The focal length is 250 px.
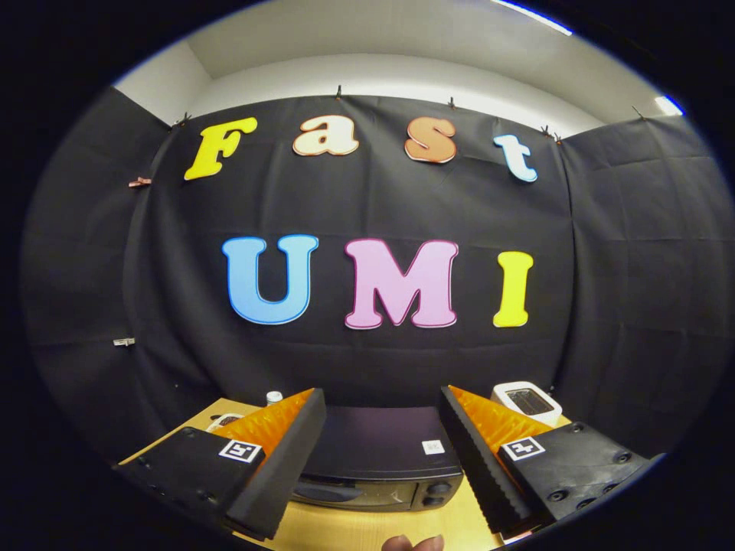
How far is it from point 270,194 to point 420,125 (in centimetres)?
62.8

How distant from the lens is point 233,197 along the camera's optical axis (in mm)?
754

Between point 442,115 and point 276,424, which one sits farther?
point 442,115

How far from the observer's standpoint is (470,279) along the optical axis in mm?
782

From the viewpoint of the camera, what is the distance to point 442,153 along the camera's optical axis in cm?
78.6

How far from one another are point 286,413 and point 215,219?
87.1 centimetres

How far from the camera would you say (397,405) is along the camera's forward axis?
2.485 ft

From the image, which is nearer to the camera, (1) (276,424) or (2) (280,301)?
(1) (276,424)

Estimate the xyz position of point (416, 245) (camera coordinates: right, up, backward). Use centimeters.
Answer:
(15.2, 11.1, -77.8)

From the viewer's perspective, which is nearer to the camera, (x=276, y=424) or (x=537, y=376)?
(x=276, y=424)

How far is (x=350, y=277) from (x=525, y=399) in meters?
0.63

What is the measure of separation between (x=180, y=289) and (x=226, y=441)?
888 mm

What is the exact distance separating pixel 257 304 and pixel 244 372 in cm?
28.6

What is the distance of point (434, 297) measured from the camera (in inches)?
30.58

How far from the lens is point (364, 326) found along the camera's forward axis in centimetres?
76.8

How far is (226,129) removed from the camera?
29.62 inches

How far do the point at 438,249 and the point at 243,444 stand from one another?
2.570 ft

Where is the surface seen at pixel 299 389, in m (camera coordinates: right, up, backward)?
(-0.238, -0.439, -0.752)

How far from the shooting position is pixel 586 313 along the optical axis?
29.15 inches

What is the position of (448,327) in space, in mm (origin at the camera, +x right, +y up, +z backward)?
(264, -194, -777)

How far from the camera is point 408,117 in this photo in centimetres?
77.5
